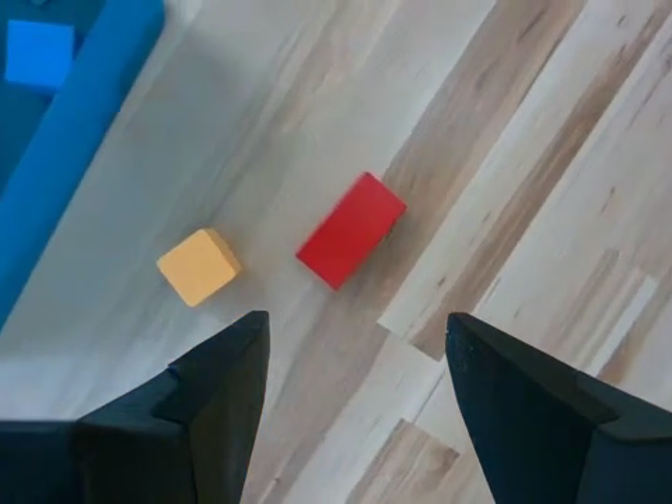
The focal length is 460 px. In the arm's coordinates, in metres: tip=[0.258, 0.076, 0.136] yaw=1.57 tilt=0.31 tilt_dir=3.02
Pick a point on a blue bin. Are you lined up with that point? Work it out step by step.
Blue bin: pixel (0, 210)
Where the gripper would land: (335, 281)
Error right in the image ≈ -0.140 m
Error up in the image ≈ 0.035 m
Image right, in the arm's axes = (cos(yaw), sin(yaw)) = (cos(1.57), sin(1.57)) = (0.001, 1.000)
Image up, in the arm's axes = (-sin(yaw), cos(yaw)) = (-1.000, 0.001)
Move = error right * image right + error up * image up = -0.140 * (0.001, 1.000) + 0.035 * (-1.000, 0.001) = (-0.035, -0.140) m
New position = tip + move = (0.258, 0.076) + (-0.035, -0.140) = (0.223, -0.064) m
Distance to move = sqrt((-0.035)^2 + (-0.140)^2) = 0.144 m
Lined up (within 0.02 m)? 0.144 >= 0.02, so no
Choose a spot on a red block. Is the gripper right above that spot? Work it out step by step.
Red block: pixel (350, 230)
Where the gripper would land: (335, 281)
Error right in the image ≈ 0.008 m
Error up in the image ≈ 0.027 m
Image right, in the arm's axes = (cos(yaw), sin(yaw)) = (cos(1.57), sin(1.57)) = (0.001, 1.000)
Image up, in the arm's axes = (-sin(yaw), cos(yaw)) = (-1.000, 0.001)
Move = error right * image right + error up * image up = 0.008 * (0.001, 1.000) + 0.027 * (-1.000, 0.001) = (-0.027, 0.008) m
New position = tip + move = (0.258, 0.076) + (-0.027, 0.008) = (0.231, 0.084) m
Distance to move = sqrt((-0.027)^2 + 0.008^2) = 0.028 m
Lined up (within 0.02 m)? 0.028 >= 0.02, so no
